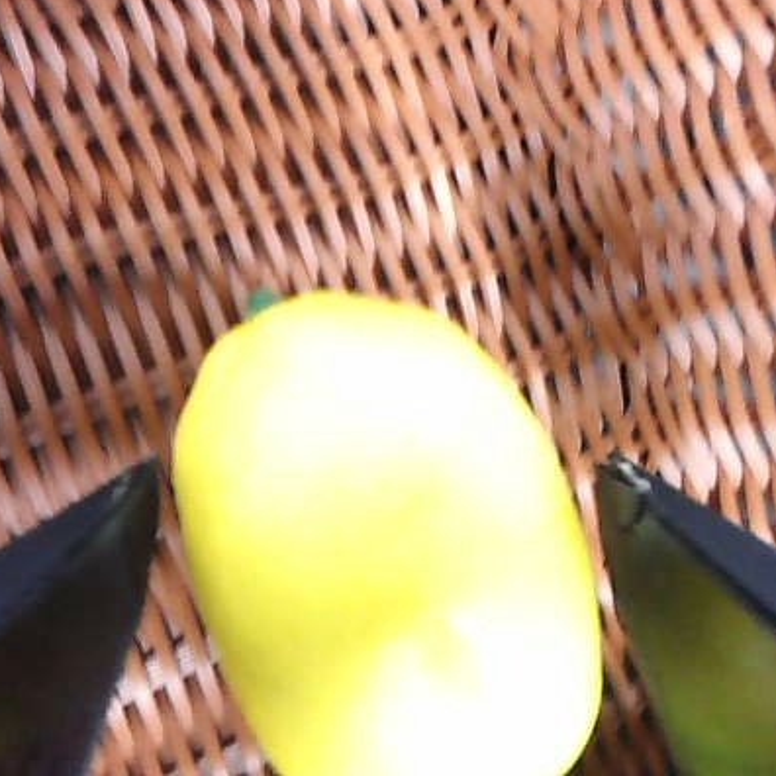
Which sideways direction should the gripper take to stay clear of the brown wicker basket near (326, 128)?
A. right B. left

A

The yellow lemon near (387, 543) is the goal; which way does the brown wicker basket near (326, 128) move relative to the camera: farther or closer?
A. closer B. farther

A

Which direction in the image, down or up, should the yellow lemon near (387, 543) be moved toward the brown wicker basket near (326, 128)?
A. up B. down

A

